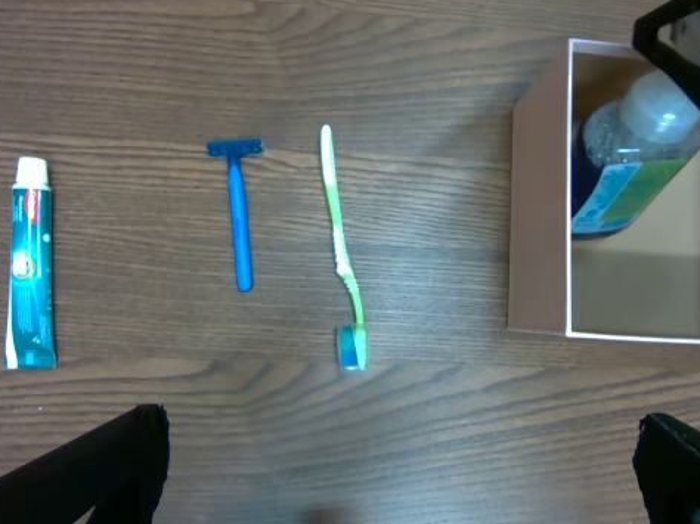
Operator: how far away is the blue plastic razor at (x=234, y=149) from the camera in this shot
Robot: Depth: 361 millimeters.
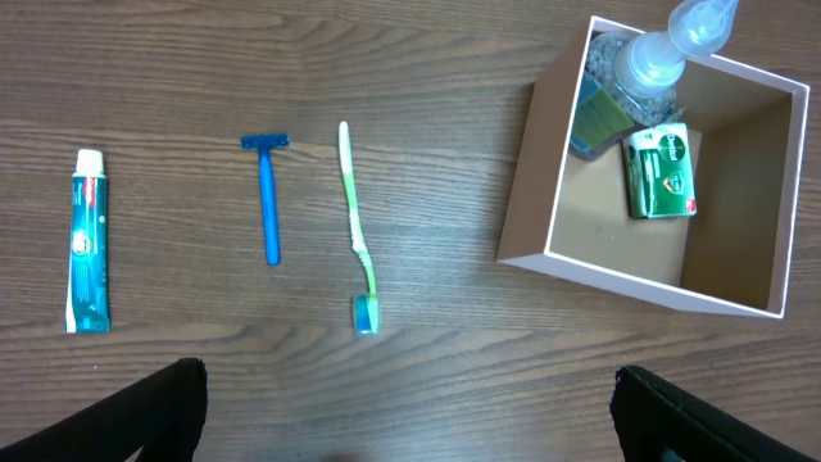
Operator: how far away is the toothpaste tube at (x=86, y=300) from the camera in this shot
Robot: Depth: 328 millimeters.
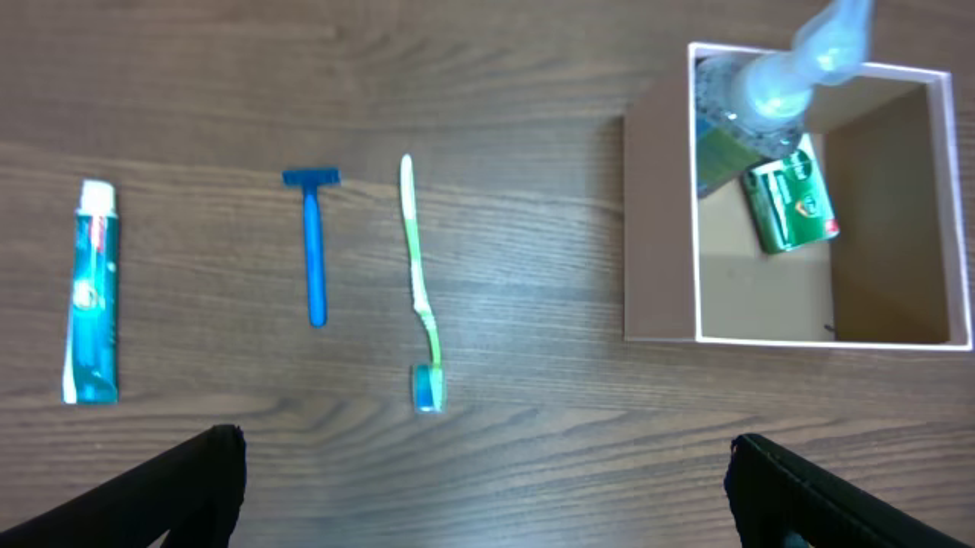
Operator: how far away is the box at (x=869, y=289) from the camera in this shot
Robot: Depth: 377 millimeters.
